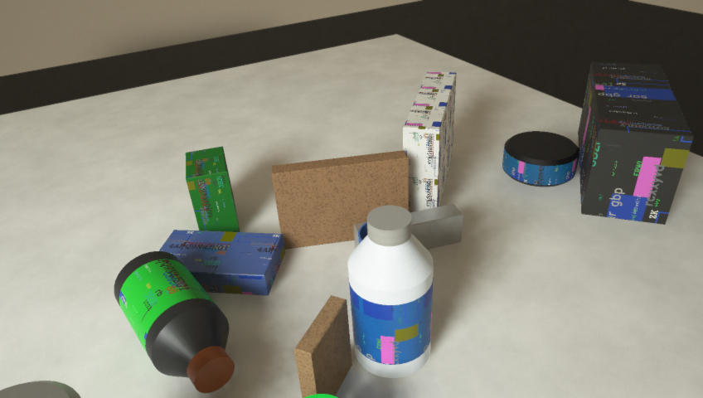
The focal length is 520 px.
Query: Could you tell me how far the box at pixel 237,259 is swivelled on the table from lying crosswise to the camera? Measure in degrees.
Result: 8 degrees.
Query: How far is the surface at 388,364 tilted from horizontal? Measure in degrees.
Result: 89 degrees.
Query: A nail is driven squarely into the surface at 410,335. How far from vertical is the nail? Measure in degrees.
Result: 90 degrees.
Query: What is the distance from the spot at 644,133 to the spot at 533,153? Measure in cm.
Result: 12.9 cm.
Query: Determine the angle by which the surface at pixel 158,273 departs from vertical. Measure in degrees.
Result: 84 degrees.
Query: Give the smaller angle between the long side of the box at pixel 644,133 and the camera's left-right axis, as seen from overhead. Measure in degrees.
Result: 71 degrees.
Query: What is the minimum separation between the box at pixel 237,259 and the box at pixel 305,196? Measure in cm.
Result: 0.5 cm.
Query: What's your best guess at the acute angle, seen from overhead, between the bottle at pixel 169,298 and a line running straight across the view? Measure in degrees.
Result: 52 degrees.
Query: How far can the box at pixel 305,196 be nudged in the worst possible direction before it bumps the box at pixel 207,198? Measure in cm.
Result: 4.9 cm.
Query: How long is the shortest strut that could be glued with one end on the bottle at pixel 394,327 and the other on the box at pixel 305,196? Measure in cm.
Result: 11.5 cm.
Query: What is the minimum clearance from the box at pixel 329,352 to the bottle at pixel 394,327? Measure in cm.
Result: 0.6 cm.
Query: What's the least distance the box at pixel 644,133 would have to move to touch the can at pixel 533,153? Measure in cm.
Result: 0.5 cm.
